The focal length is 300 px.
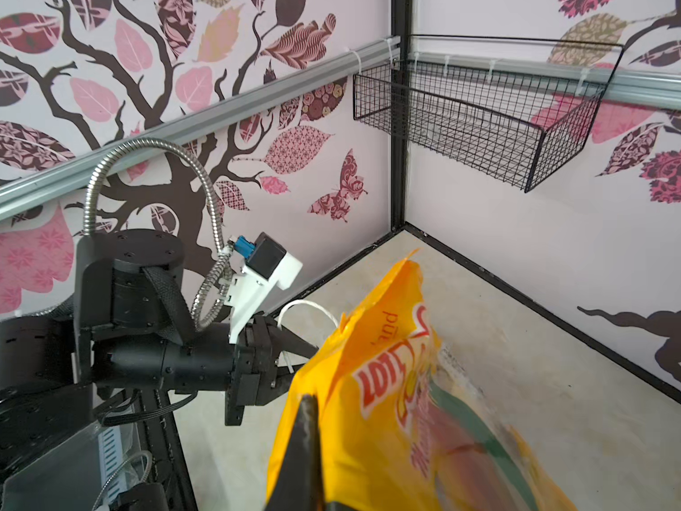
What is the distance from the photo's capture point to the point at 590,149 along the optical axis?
504 millimetres

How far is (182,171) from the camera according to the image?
49.9cm

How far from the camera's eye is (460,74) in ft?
1.868

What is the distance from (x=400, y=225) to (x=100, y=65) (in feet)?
2.514

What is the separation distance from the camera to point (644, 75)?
1.308 ft

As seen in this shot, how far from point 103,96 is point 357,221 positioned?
0.605 metres

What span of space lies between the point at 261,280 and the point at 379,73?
541 millimetres

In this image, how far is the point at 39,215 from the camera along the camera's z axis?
404 mm

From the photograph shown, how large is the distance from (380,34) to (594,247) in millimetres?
554

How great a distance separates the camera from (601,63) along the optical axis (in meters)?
0.436

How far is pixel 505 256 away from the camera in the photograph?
0.717m

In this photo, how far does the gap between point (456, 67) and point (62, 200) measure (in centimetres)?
69.8

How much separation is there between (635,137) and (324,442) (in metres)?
0.607

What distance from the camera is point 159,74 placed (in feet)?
1.356

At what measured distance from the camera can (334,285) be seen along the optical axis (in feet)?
2.543

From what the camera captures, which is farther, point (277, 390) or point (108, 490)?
point (108, 490)

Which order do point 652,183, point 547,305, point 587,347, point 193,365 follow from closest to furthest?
point 193,365, point 652,183, point 587,347, point 547,305

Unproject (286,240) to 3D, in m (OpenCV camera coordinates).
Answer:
(-0.135, -0.037, 0.723)

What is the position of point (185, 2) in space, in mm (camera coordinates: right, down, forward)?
(-220, -335, 392)

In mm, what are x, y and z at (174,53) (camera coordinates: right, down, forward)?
(-246, -280, 412)

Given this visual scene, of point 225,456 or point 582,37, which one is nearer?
point 582,37

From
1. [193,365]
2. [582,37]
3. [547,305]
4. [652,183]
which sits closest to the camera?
[193,365]
